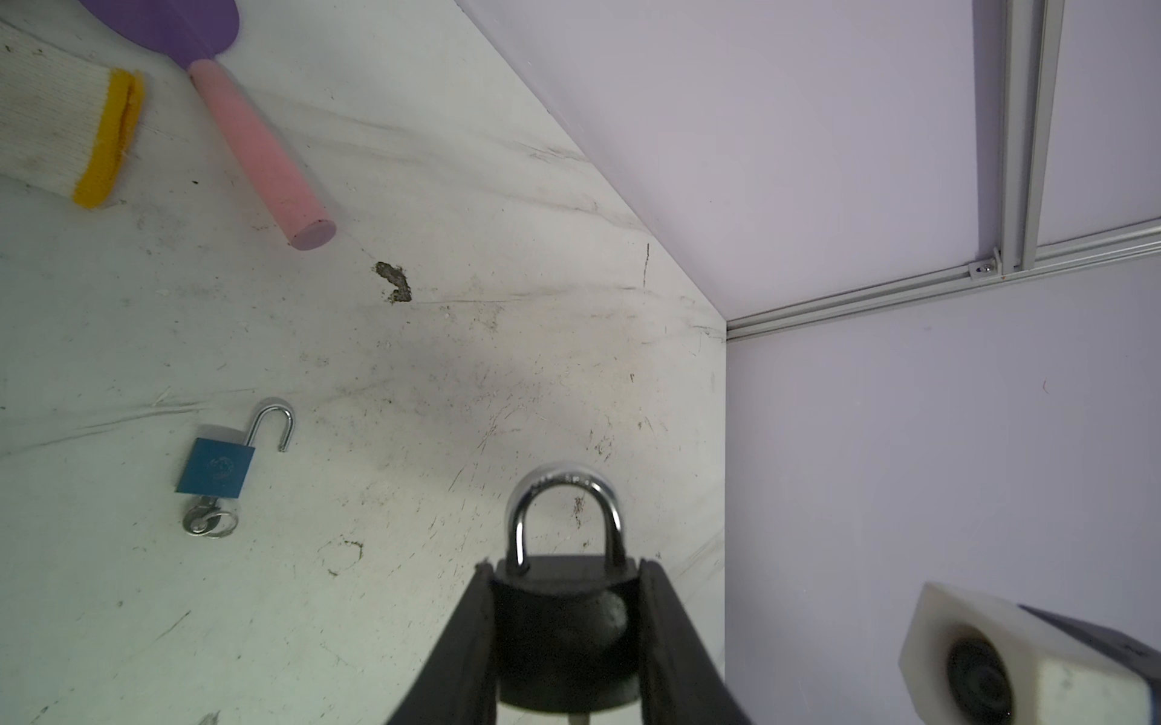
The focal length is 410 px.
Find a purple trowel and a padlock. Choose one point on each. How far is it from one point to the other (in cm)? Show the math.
Purple trowel: at (183, 28), depth: about 22.2 cm
Padlock: at (566, 600), depth: about 8.0 cm
Offset across the image: about 29.9 cm
Depth offset = 22.2 - 8.0 = 14.2 cm
Straight-line distance = sqrt(offset across the image^2 + depth offset^2) = sqrt(29.9^2 + 14.2^2) = 33.1 cm
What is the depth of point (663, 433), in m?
0.540
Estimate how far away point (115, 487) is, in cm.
18.2
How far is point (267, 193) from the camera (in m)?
0.221
